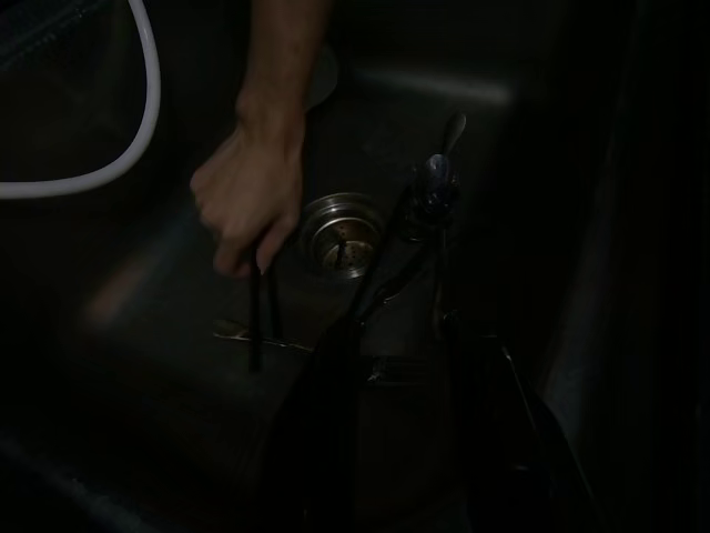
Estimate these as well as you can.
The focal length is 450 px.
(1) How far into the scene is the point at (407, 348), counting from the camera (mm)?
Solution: 348 mm.
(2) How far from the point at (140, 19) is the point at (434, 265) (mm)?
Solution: 304 mm.
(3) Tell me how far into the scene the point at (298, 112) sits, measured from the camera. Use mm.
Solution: 324 mm.
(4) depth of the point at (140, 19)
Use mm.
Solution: 346 mm.
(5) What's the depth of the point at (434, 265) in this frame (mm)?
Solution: 389 mm.
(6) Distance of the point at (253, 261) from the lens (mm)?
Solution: 358 mm.
